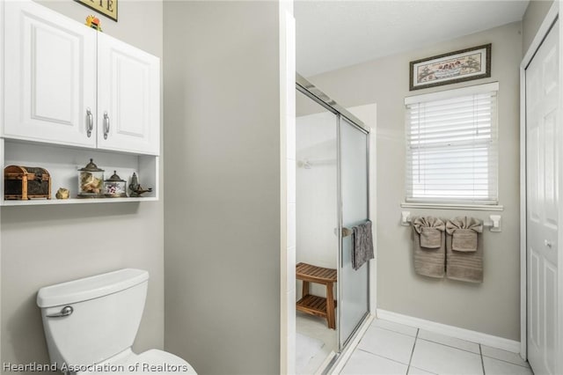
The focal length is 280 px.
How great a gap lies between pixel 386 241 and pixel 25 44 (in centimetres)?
275

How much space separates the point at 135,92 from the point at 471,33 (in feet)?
8.47

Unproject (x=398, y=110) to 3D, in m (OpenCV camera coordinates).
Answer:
(1.10, -0.72, 2.58)

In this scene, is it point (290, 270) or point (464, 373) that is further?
point (464, 373)

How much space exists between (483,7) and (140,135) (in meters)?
2.42

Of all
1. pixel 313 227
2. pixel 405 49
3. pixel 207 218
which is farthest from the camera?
pixel 405 49

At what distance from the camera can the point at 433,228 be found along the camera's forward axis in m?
2.33

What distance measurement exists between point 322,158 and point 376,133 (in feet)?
3.62

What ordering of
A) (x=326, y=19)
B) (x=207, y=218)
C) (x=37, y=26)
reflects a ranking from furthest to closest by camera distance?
(x=326, y=19) > (x=207, y=218) > (x=37, y=26)

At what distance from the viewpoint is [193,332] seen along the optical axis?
58.9 inches

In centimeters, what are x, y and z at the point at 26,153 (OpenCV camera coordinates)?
(-103, -14, 112)

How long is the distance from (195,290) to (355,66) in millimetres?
2519

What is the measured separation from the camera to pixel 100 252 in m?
1.36

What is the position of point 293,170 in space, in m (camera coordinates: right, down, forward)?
(0.06, -0.08, 1.29)

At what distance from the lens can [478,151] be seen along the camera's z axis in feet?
7.45

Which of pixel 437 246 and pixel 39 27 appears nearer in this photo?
pixel 39 27

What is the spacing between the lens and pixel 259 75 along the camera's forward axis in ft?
4.17

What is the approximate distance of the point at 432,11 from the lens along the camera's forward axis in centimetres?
199

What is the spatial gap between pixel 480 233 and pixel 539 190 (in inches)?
24.7

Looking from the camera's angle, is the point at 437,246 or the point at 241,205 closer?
the point at 241,205

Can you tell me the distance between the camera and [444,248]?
2.33 meters

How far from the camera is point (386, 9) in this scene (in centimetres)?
195

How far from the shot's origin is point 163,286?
64.6 inches
